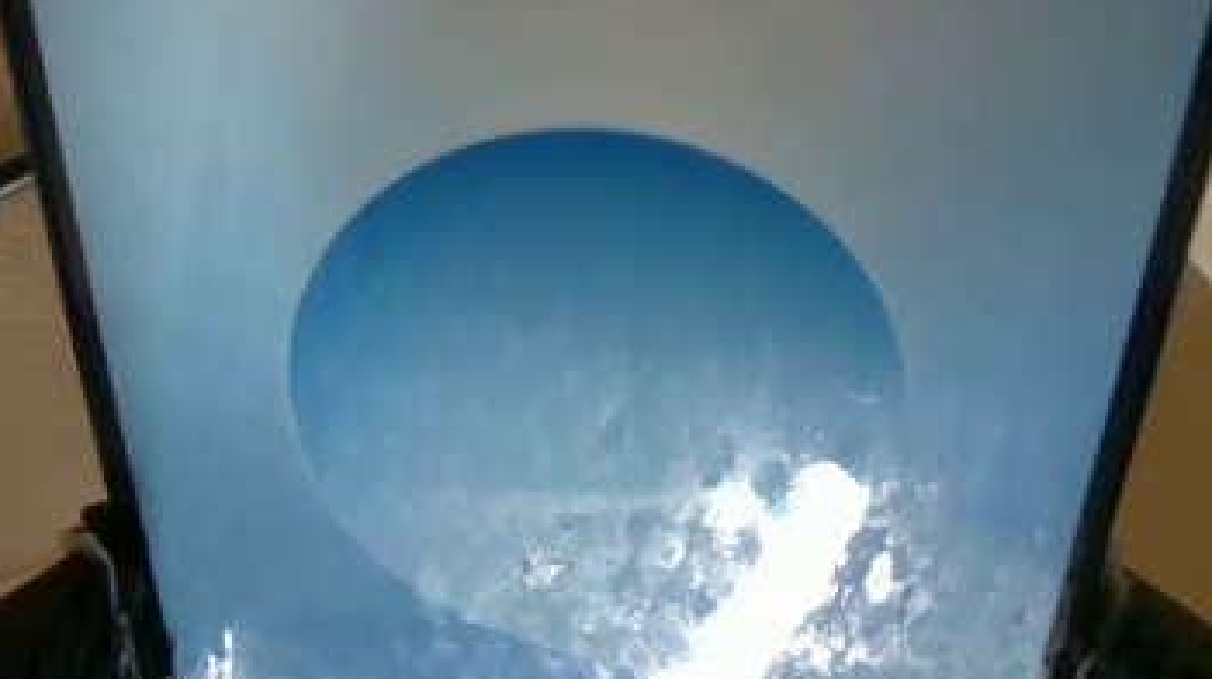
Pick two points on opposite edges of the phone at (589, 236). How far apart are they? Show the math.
Real span: about 7.8 cm
Edges: (52, 232), (1184, 242)
Apparent span = sqrt((1184 - 52)^2 + (242 - 232)^2) = 1132 px
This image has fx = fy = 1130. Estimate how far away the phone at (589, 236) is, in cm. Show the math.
Distance = focal length * real span / apparent span = 1130 * 7.8 / 1132 = 7.8 cm
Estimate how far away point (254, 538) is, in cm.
8.8
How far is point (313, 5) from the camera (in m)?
0.07
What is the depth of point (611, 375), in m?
0.08
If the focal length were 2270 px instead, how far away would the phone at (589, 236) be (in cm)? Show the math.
Distance = focal length * real span / apparent span = 2270 * 7.8 / 1132 = 15.6 cm
